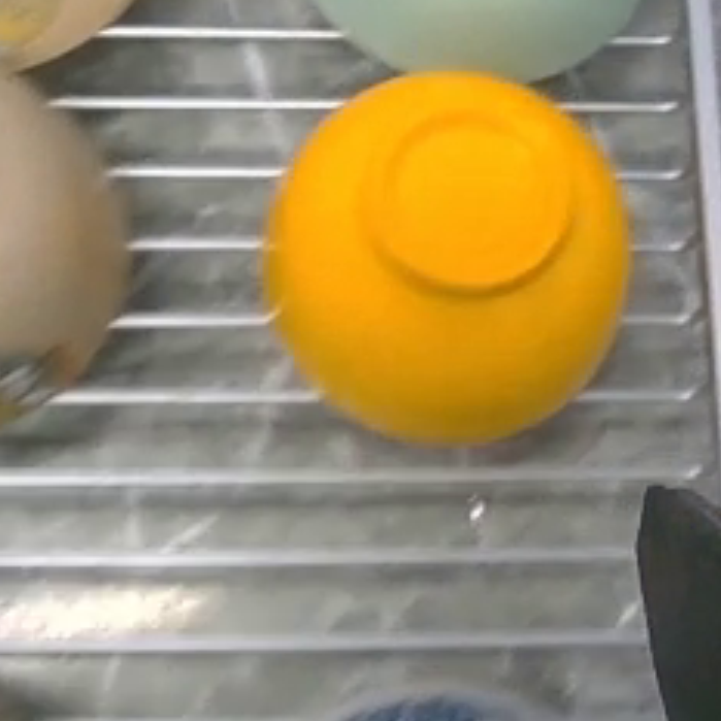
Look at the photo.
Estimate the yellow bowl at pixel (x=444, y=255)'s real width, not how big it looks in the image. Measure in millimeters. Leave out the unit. 100
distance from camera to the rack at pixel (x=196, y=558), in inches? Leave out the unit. 15.2
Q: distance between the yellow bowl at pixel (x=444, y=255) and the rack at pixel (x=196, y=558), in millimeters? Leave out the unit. 139
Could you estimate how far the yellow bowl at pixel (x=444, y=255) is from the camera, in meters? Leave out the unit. 0.308
